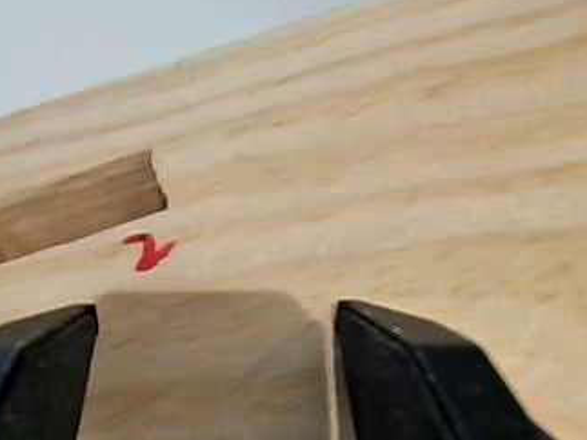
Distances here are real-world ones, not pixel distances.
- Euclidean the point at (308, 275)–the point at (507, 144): 2 in
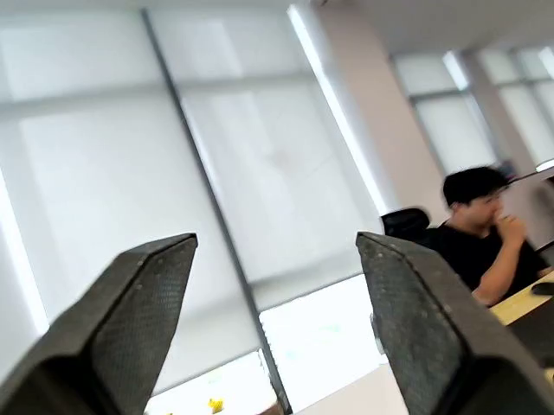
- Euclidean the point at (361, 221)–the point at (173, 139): 51 in
